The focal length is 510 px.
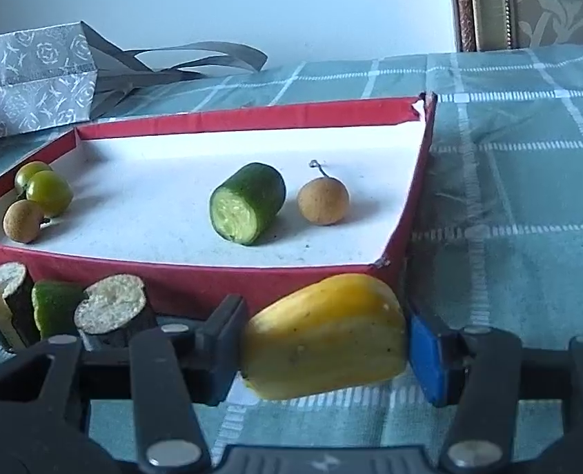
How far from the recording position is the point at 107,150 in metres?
0.431

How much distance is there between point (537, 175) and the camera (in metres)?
0.283

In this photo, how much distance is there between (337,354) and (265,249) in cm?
15.0

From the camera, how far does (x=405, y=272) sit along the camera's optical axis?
22.8cm

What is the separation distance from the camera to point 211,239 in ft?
0.945

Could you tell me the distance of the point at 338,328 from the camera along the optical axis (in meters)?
0.122

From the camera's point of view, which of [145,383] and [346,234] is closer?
[145,383]

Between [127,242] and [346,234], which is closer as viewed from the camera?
[346,234]

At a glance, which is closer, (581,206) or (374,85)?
(581,206)

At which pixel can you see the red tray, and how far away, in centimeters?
(176, 286), 21.5 centimeters

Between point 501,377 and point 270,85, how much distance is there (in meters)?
0.505

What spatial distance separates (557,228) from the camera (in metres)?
0.236

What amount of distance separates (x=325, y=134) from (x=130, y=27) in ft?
1.945

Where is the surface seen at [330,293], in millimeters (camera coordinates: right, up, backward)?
(9, -14, -124)

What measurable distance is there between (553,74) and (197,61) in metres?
0.431

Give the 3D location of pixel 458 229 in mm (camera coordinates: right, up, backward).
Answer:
(85, 3, -254)

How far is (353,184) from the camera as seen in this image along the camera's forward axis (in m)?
0.310

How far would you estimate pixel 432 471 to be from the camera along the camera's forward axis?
2.23 inches
